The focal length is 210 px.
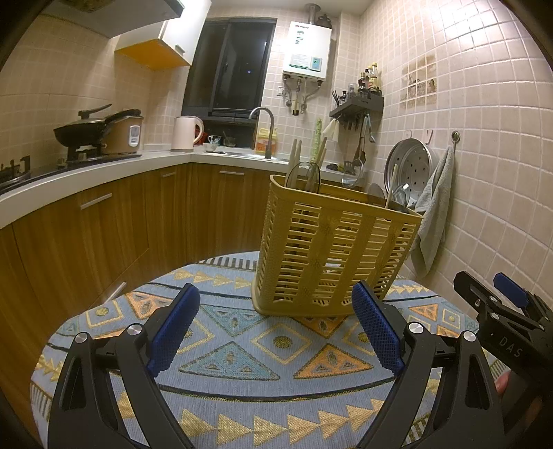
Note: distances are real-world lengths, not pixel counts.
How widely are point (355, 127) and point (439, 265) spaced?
3.362 feet

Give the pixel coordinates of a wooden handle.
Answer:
[391,187]

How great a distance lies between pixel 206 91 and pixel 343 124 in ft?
3.918

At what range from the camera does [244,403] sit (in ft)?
0.414

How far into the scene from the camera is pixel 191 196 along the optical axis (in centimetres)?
120.4

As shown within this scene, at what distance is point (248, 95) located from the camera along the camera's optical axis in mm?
1527

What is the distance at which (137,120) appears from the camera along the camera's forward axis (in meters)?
0.905

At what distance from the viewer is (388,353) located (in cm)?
6.1

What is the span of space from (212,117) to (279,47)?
856mm

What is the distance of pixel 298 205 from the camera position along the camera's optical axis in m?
0.185

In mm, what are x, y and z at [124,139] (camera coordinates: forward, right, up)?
(863, -825, 484)

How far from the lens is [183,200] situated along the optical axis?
1165 millimetres

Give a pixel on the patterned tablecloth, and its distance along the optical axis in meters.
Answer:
(242,359), 0.169 meters

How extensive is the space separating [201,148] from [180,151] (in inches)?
9.00

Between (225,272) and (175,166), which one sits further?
(175,166)

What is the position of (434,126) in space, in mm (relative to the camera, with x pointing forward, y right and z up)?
(543, 572, 371)

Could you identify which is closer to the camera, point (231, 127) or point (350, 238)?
point (350, 238)

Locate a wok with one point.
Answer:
[83, 131]

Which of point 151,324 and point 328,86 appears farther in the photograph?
point 328,86

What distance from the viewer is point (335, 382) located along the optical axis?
0.511 ft

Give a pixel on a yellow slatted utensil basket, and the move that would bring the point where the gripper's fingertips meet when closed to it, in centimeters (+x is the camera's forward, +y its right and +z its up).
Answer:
[332,256], offset (7.9, 5.7, 0.7)
